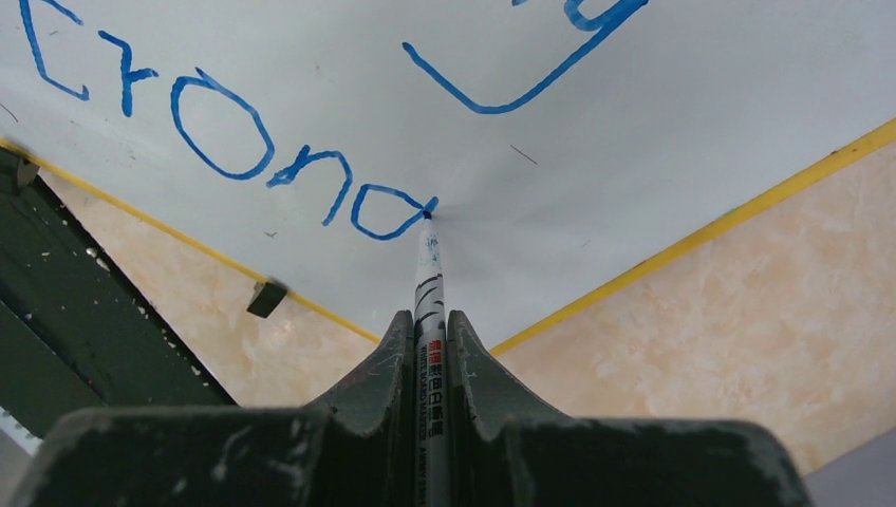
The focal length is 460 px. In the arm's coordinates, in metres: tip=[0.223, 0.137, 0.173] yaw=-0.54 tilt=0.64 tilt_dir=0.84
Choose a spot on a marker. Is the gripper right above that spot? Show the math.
Marker: pixel (433, 428)
Spot straight below the gripper: (417, 265)
Gap right in the image ~ -0.008 m (as if seen from straight overhead; perspective puts the point's pixel right of the landing spot)
Gap up in the image ~ 0.001 m
Image right, in the arm's axes = (cos(yaw), sin(yaw)) = (cos(-0.54), sin(-0.54)) = (0.858, -0.514)
Image up, in the arm's axes = (-sin(yaw), cos(yaw)) = (0.514, 0.858)
Move = gap right * image right + gap up * image up = -0.008 * (0.858, -0.514) + 0.001 * (0.514, 0.858) = (-0.006, 0.005) m
New position = tip + move = (0.223, 0.137) + (-0.006, 0.005) = (0.217, 0.142) m
Length of the move = sqrt((-0.006)**2 + 0.005**2) = 0.008 m
Lined up (within 0.02 m)? 0.008 < 0.02, so yes
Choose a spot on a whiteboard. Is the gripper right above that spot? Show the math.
Whiteboard: pixel (574, 121)
Spot straight below the gripper: (417, 265)
Gap right in the image ~ 0.041 m
Gap up in the image ~ 0.063 m
Image right, in the arm's axes = (cos(yaw), sin(yaw)) = (cos(-0.54), sin(-0.54)) = (0.858, -0.514)
Image up, in the arm's axes = (-sin(yaw), cos(yaw)) = (0.514, 0.858)
Move = gap right * image right + gap up * image up = 0.041 * (0.858, -0.514) + 0.063 * (0.514, 0.858) = (0.068, 0.033) m
New position = tip + move = (0.223, 0.137) + (0.068, 0.033) = (0.291, 0.170) m
Length of the move = sqrt(0.068**2 + 0.033**2) = 0.076 m
Lined up (within 0.02 m)? 0.076 >= 0.02, so no
